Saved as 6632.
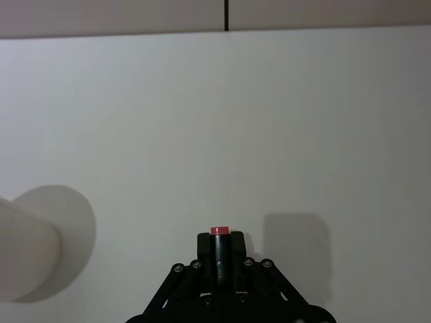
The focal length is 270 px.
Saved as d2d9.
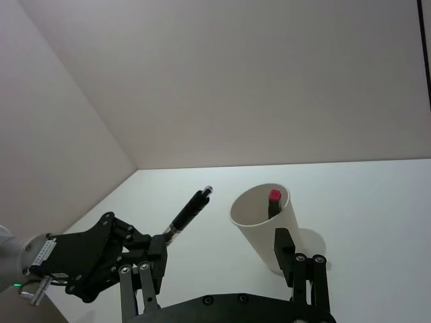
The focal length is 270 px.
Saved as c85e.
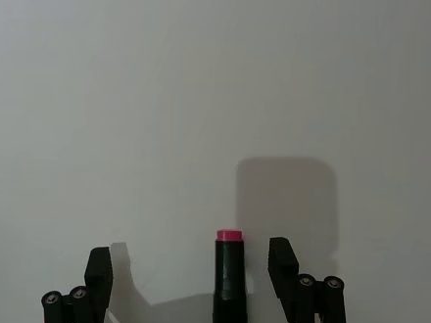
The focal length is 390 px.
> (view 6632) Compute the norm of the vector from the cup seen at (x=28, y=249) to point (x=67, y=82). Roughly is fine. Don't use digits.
One hundred eighty-nine millimetres.
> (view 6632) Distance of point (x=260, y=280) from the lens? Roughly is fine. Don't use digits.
One hundred thirty millimetres.
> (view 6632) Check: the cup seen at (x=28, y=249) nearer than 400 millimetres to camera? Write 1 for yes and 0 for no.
1
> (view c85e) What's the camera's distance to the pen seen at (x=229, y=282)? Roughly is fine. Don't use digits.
One hundred eighty-eight millimetres.
